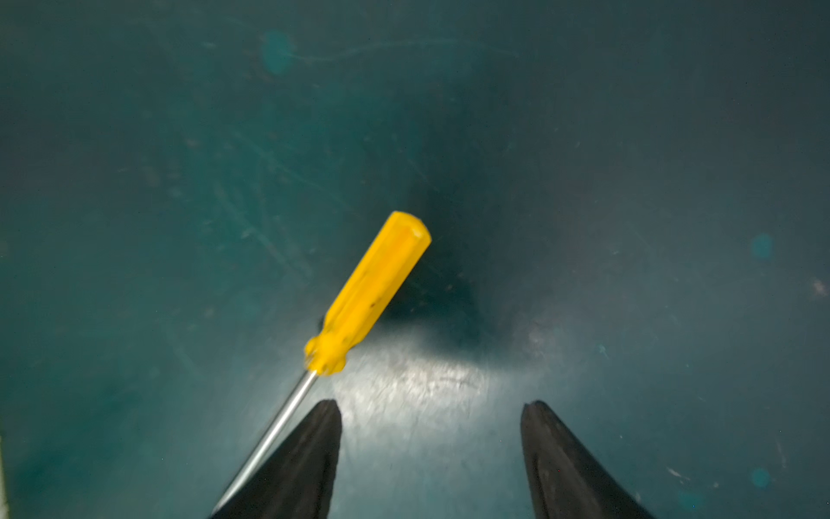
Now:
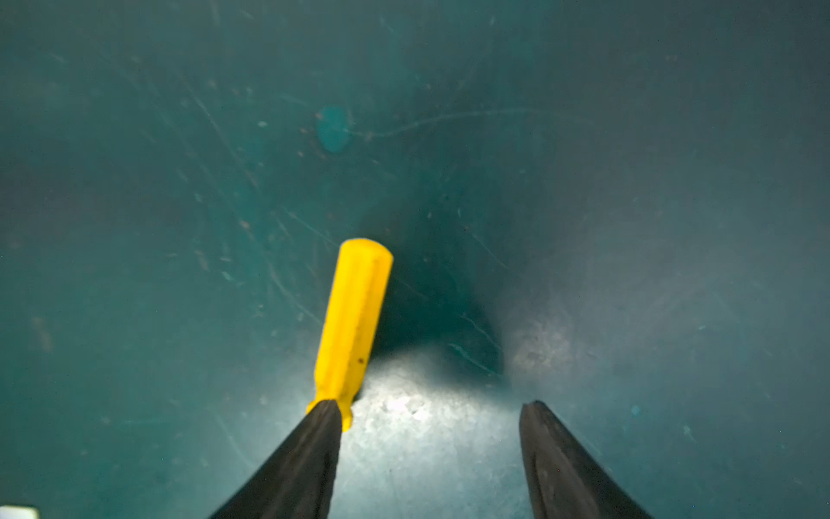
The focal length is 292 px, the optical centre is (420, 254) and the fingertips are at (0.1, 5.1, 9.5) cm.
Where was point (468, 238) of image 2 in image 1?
[403, 162]
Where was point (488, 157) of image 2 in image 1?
[421, 85]
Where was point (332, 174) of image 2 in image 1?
[275, 96]
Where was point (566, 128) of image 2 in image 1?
[493, 60]
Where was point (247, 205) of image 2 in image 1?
[193, 124]
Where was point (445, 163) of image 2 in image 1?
[381, 89]
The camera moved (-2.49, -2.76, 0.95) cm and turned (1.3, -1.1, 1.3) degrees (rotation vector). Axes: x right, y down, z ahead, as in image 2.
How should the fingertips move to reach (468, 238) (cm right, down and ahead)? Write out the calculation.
In image 1: (403, 162)
Lens distortion: small
With the camera's turn undone = (403, 162) rotated by (-1.3, 1.1, -1.3) degrees = (407, 170)
Parallax in y = 170 − 238 = -68 px
Pixels from centre = 170 − 254 = -84 px
Depth = (focal length × move down − pixels from centre × move ahead) / parallax = (292 × (-2.76) − (-84) × 0.95) / (-68) = (-805.92 − (-79.8)) / (-68) = -726.12 / (-68) = 10.7 cm
Right of the camera = (x − centre x) × depth / focal length = (468 − 420) × 10.7 / 292 = 1.8 cm
Down from the camera = (y − centre y) × depth / focal length = (238 − 254) × 10.7 / 292 = -0.6 cm
From the fingertips = (right, down, depth) − fingertips = (1.8, -0.6, 10.7) − (0.1, 5.1, 9.5) = (1.7, -5.7, 1.2) cm
Would closing now pinch that exact spot? no
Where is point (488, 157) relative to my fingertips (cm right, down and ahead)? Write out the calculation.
In image 1: (421, 85)
Lens distortion: small
With the camera's turn undone = (421, 85) rotated by (-1.3, 1.1, -1.3) degrees = (423, 94)
Parallax in x = 423 − 488 = -65 px
Pixels from centre = 423 − 420 = 3 px
Depth = (focal length × move right − pixels from centre × move ahead) / parallax = (292 × (-2.49) − 3 × 0.95) / (-65) = (-727.08 − 2.85) / (-65) = -729.93 / (-65) = 11.2 cm
Right of the camera ≈ 2.6 cm
Down from the camera ≈ -3.5 cm
From the fingertips = (right, down, depth) − fingertips = (2.6, -3.5, 11.2) − (0.1, 5.1, 9.5) = (2.5, -8.6, 1.7) cm
Would closing now pinch that exact spot? no
